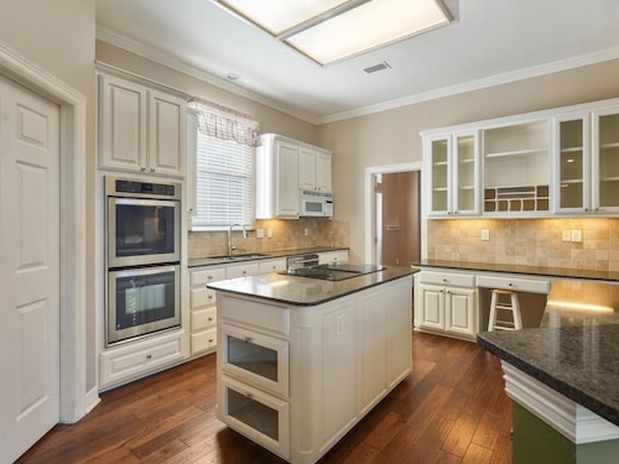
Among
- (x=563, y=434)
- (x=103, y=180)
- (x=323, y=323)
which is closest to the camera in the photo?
(x=563, y=434)

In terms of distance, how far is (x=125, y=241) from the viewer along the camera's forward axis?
8.88ft

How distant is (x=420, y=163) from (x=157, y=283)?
3.44 m

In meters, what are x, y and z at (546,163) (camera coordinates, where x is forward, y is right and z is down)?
(3.54, 2.54, -0.73)

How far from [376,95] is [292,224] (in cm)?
214

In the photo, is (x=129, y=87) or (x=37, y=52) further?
(x=129, y=87)

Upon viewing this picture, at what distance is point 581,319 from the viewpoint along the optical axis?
1196mm

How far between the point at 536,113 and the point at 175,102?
3527 millimetres

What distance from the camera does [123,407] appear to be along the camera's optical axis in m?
2.44

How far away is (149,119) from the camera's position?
288 centimetres

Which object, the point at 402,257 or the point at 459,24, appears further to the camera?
the point at 402,257

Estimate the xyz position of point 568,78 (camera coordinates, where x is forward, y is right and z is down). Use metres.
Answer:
(3.48, 2.74, -1.62)

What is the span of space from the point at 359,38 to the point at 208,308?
264cm

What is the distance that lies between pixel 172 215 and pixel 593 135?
395 cm

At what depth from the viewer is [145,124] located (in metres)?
2.84

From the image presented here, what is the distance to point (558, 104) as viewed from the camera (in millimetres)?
3523

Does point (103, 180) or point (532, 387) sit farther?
point (103, 180)

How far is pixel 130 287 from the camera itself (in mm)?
2746

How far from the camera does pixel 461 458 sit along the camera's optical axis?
185cm

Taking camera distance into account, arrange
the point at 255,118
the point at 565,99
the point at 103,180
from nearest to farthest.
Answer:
the point at 103,180 < the point at 565,99 < the point at 255,118

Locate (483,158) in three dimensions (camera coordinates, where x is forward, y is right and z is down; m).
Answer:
(3.69, 1.93, -0.81)

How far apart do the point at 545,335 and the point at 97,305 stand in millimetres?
2749

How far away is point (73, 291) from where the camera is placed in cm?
229
